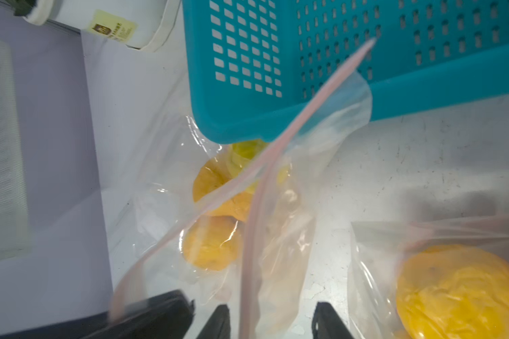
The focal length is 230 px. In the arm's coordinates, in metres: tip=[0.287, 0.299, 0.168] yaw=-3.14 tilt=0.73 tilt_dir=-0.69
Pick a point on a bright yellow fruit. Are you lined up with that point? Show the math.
Bright yellow fruit: at (462, 293)
Where the gripper would land if lowered straight down: (362, 240)
Gap right in the picture: about 0.068 m
Gap up in the picture: about -0.006 m
Picture right, in the arm's axes = (cos(yaw), sin(yaw)) = (cos(-3.14), sin(-3.14)) = (-1.000, -0.002)
Picture up, in the arm's axes = (-sin(yaw), cos(yaw)) = (0.002, -1.000)
Move = gap right * picture right + gap up * picture up = 0.068 * (-1.000, -0.002) + (-0.006) * (0.002, -1.000) = (-0.068, 0.006) m
New position = tip + move = (0.287, 0.299) + (-0.068, 0.006) = (0.219, 0.305) m
Distance to move = sqrt((-0.068)^2 + 0.006^2) = 0.068 m
Lined up (within 0.02 m)? 0.068 >= 0.02, so no
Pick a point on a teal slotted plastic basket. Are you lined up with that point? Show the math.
Teal slotted plastic basket: at (467, 44)
Where the gripper would land if lowered straight down: (362, 240)
Gap right in the picture: about 0.072 m
Gap up in the picture: about 0.147 m
Picture right, in the arm's axes = (cos(yaw), sin(yaw)) = (cos(-3.14), sin(-3.14)) = (-1.000, -0.002)
Picture up, in the arm's axes = (-sin(yaw), cos(yaw)) = (0.002, -1.000)
Move = gap right * picture right + gap up * picture up = 0.072 * (-1.000, -0.002) + 0.147 * (0.002, -1.000) = (-0.072, -0.147) m
New position = tip + move = (0.287, 0.299) + (-0.072, -0.147) = (0.215, 0.152) m
Distance to move = sqrt((-0.072)^2 + (-0.147)^2) = 0.164 m
Lined up (within 0.02 m)? 0.164 >= 0.02, so no
